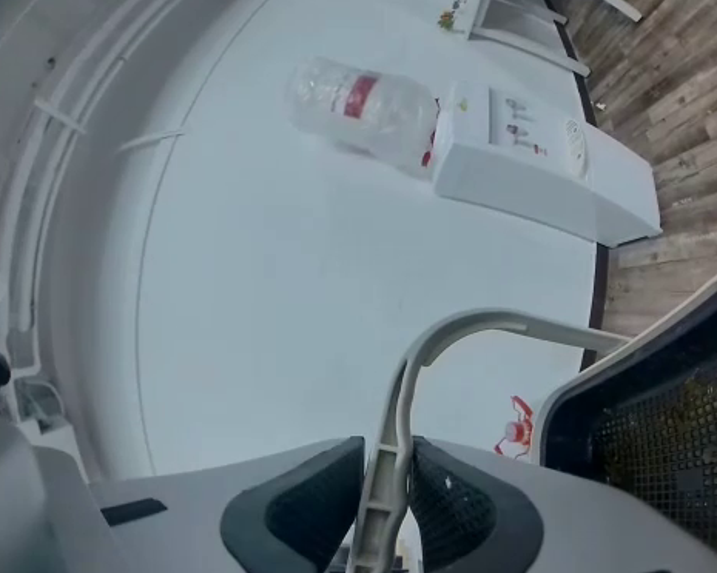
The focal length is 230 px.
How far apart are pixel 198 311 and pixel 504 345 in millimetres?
1213

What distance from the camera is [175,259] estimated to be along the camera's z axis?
3.087 ft

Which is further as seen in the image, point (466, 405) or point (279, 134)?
point (279, 134)

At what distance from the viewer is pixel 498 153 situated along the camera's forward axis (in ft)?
1.674

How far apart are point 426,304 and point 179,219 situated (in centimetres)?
114.3

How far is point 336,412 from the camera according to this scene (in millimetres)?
762

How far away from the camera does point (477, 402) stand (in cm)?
70.1

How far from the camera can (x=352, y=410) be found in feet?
2.482

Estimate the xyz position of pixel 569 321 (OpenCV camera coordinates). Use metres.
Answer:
(0.816, 0.106, 0.693)

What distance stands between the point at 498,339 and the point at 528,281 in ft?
0.817

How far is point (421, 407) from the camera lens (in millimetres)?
726

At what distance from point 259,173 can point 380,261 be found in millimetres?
627

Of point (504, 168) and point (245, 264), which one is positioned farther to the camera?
point (245, 264)

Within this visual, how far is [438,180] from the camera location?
0.717 m

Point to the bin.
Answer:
[583, 395]

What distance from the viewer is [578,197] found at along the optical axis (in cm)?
52.2

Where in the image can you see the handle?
[426,353]

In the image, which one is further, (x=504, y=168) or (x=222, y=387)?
(x=222, y=387)

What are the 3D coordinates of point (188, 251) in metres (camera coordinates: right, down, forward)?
(-0.743, -0.172, 0.932)
